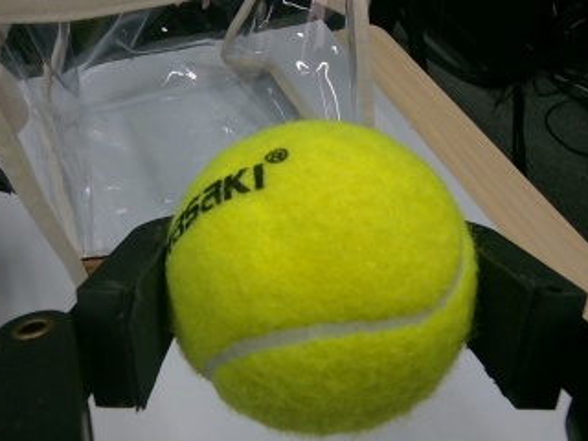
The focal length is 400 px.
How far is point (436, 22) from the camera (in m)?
1.53
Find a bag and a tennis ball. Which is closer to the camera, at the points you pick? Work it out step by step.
Bag: pixel (118, 87), depth ≈ 41.2 cm
Tennis ball: pixel (322, 269), depth ≈ 6.2 cm
Comparison: 6.2 < 41.2
Answer: tennis ball
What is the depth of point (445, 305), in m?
0.07
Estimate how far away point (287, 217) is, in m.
0.07
